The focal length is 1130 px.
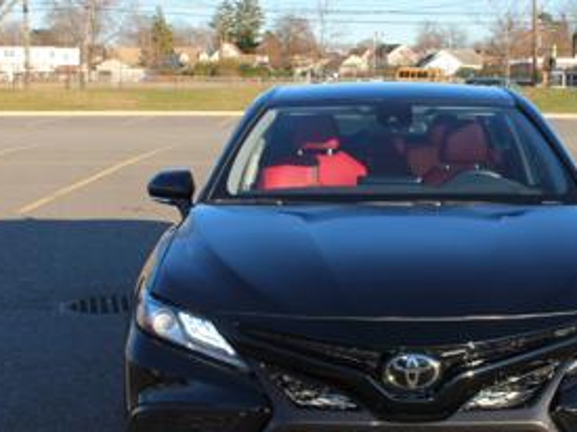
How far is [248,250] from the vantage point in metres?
3.69

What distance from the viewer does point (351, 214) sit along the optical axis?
4.08m

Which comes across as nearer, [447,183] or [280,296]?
[280,296]

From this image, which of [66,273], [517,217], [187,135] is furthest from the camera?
[187,135]

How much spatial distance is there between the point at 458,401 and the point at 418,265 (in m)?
0.54

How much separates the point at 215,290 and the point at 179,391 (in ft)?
1.08

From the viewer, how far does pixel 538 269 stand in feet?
11.3

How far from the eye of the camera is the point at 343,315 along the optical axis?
3173mm

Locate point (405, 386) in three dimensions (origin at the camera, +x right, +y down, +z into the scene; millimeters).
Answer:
(320, 466, 3056)

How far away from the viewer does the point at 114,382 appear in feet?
17.6

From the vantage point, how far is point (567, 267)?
347 cm

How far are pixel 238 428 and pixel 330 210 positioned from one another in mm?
1212

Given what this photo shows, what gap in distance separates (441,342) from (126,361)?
3.25 feet

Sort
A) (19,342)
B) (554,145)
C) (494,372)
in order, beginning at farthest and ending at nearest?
(19,342), (554,145), (494,372)

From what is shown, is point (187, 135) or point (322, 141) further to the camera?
point (187, 135)

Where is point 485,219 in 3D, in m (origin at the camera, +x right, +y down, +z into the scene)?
(0.71, 0.01, 4.03)

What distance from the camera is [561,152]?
4.83 m

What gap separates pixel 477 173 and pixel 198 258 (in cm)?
152

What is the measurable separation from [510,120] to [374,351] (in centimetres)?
238

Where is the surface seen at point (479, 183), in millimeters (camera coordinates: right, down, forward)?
(787, -134, 4623)

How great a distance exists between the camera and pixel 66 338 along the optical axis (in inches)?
245

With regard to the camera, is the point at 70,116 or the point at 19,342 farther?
the point at 70,116

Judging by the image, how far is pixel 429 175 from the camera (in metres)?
4.75
